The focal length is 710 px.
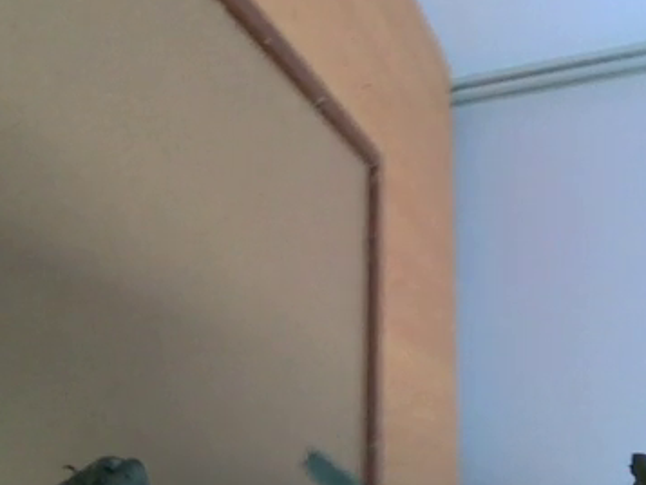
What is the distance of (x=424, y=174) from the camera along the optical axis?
0.755 m

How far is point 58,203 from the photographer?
10.71 inches

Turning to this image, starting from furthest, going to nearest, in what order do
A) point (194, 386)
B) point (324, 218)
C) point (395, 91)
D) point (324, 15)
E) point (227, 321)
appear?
point (395, 91) > point (324, 15) > point (324, 218) > point (227, 321) > point (194, 386)

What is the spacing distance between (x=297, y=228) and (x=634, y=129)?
0.588 m

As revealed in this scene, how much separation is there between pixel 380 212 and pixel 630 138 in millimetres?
448

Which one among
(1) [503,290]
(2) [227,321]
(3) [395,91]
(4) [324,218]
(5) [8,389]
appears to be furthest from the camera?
(1) [503,290]

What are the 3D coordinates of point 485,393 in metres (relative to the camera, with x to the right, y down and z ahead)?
(0.190, 0.175, 0.809)

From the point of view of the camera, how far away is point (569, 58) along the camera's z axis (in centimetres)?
89.1

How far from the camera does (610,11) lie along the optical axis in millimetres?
801

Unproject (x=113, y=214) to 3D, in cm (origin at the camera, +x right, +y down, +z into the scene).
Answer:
(-8.5, -1.1, 29.7)

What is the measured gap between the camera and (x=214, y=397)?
34.3cm

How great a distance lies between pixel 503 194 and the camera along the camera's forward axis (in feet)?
2.936

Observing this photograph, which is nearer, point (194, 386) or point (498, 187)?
point (194, 386)

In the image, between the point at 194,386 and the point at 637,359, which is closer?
the point at 194,386

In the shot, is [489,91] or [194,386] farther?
[489,91]

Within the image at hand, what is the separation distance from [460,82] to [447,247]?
27.5cm

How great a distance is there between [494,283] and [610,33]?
0.335 meters

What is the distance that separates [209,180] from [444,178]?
1.667 feet

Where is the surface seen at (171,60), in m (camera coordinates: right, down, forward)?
(-0.072, -0.087, 0.348)

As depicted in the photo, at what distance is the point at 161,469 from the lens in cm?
30.3

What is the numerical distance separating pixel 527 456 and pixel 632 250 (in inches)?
10.52

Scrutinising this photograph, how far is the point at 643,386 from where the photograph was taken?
0.742m

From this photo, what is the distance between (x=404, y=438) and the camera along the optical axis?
59.7cm
